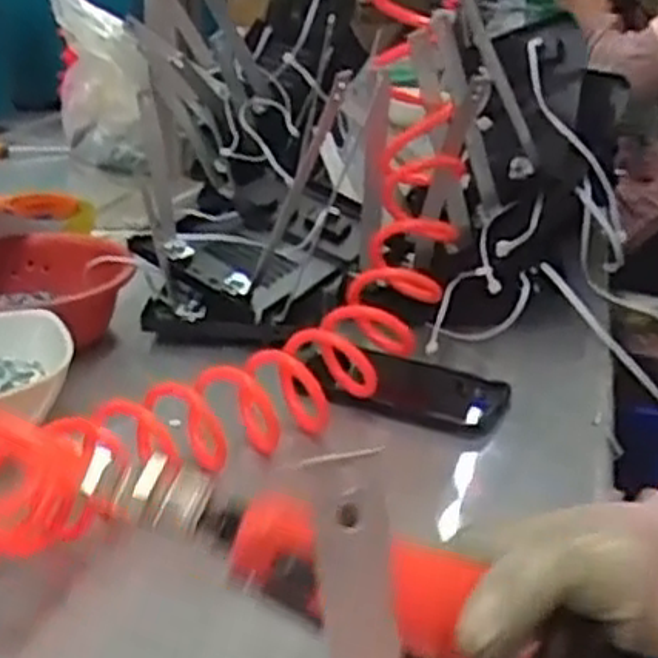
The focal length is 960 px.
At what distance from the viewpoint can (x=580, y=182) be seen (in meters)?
0.890

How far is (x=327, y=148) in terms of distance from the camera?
100.5 centimetres

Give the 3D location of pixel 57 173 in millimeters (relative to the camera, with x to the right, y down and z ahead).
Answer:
(-456, -262, 1584)

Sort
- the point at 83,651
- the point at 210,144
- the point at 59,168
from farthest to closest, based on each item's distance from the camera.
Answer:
1. the point at 59,168
2. the point at 210,144
3. the point at 83,651

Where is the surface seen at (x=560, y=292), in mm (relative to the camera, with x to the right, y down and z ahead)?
(210, -34, 888)

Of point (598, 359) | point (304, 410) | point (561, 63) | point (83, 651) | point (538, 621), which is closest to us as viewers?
point (538, 621)

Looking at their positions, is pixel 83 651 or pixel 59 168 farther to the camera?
pixel 59 168

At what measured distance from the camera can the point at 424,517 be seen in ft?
2.349

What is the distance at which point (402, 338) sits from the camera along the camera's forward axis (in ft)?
2.474

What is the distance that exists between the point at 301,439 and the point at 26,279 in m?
0.400

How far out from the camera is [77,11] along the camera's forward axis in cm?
149.9

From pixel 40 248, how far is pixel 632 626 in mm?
699

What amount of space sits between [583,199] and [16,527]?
23.95 inches

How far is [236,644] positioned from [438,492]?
10.58 inches

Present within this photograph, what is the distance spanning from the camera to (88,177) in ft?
5.098

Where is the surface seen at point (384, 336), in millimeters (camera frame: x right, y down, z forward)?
(43, 6, 758)

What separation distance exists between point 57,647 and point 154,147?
0.552 metres

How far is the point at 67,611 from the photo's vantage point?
51.8cm

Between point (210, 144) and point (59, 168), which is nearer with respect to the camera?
point (210, 144)

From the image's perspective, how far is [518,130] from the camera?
90.2cm

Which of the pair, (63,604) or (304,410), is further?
(304,410)

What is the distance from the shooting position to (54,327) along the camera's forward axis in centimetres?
73.4

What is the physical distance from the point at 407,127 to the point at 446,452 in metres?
0.285
